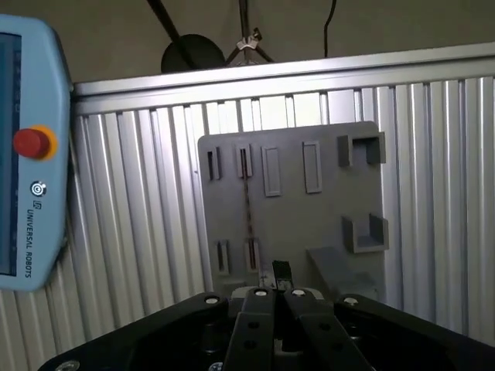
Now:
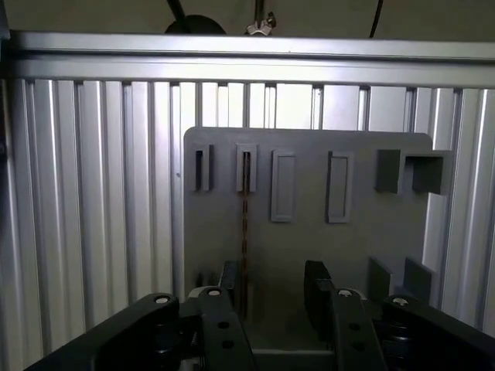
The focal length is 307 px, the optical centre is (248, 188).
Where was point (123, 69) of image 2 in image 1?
[149, 100]
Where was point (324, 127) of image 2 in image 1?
[297, 125]
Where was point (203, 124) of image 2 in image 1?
[210, 133]
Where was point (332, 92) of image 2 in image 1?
[299, 98]
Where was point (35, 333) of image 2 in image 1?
[104, 298]
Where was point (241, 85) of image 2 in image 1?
[234, 101]
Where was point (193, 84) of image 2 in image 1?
[200, 105]
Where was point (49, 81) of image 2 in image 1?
[99, 115]
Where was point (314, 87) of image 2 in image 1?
[286, 97]
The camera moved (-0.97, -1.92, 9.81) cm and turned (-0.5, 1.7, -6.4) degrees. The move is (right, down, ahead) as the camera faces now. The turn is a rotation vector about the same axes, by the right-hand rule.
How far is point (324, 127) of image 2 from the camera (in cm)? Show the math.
Match in image 1: (297, 125)
Lens distortion: small
With the camera's turn undone = (297, 125) rotated by (0.5, -1.7, 6.4) degrees = (295, 128)
Shift in x = 295 - 324 = -29 px
Pixels from centre = 295 - 248 = 47 px
Depth = (focal length * move right - pixels from centre * move ahead) / shift = (307 * (-0.97) - 47 * 9.81) / (-29) = (-297.79 - 461.07) / (-29) = -758.86 / (-29) = 26.2 cm
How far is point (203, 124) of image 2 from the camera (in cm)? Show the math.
Match in image 1: (210, 133)
Lens distortion: small
With the camera's turn undone = (210, 133) rotated by (0.5, -1.7, 6.4) degrees = (207, 126)
Shift in x = 207 - 203 = 4 px, too small to triangulate
Depth by eye: about 25.4 cm
